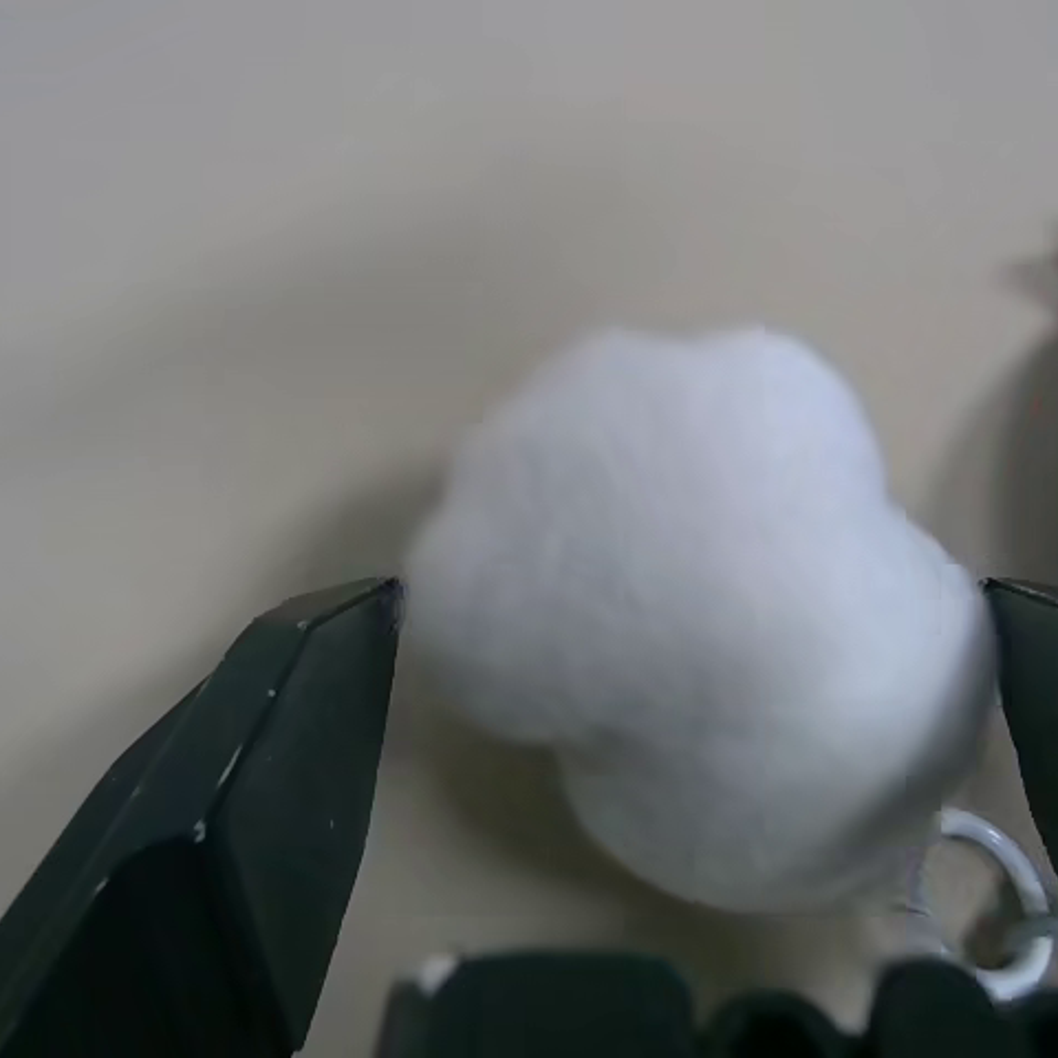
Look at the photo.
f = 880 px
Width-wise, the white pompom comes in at 6.0 centimetres.
